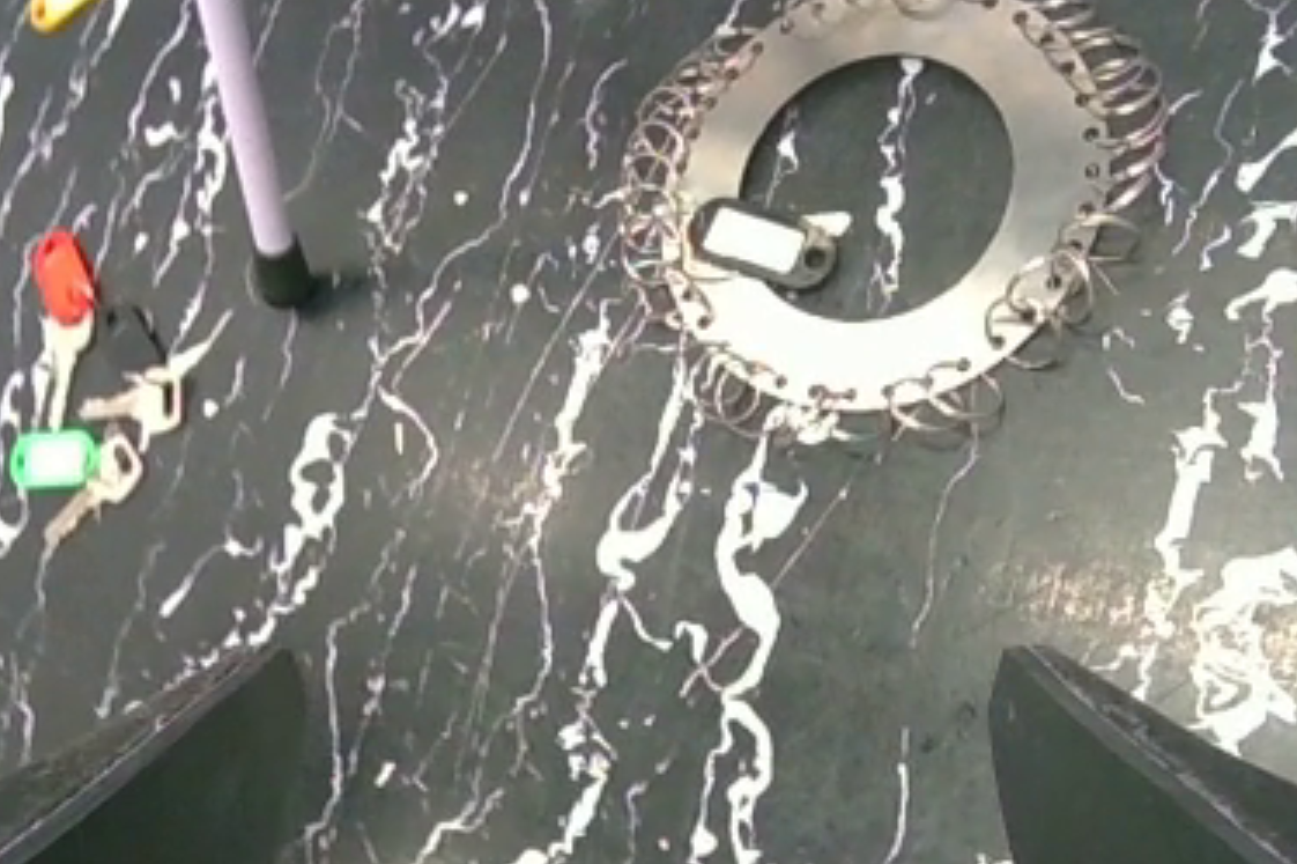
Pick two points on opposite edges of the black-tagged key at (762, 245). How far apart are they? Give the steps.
Real size ≈ 4.7 cm
Opposite edges: (693, 233), (836, 258)
Apparent size = √((836 − 693)² + (258 − 233)²) = 145 px
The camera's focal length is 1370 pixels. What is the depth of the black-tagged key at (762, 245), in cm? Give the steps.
Depth = focal length × real size ÷ apparent size = 1370 × 4.7 ÷ 145 = 44.4 cm
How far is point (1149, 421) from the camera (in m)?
0.367
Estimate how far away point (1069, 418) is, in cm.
37.7
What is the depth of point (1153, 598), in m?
0.356
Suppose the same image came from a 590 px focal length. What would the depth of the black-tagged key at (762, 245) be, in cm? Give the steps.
Depth = focal length × real size ÷ apparent size = 590 × 4.7 ÷ 145 = 19.1 cm
